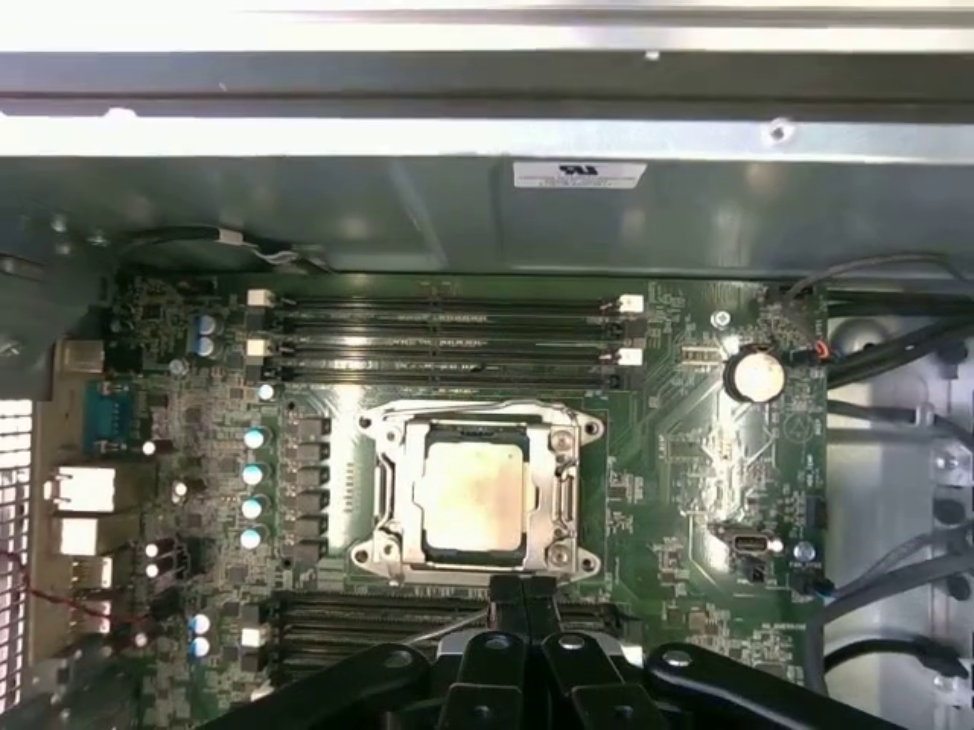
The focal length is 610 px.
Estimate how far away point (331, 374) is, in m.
0.253
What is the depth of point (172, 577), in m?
0.253
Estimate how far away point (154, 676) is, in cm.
25.4
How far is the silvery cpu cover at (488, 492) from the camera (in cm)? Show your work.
Real size ≈ 8.3 cm
Edge pixels: (375, 489), (579, 496)
Size in pixels = √((579 − 375)² + (496 − 489)²) = 204 px
Depth = focal length × real size / size in pixels = 610 × 8.3 / 204 = 24.8 cm
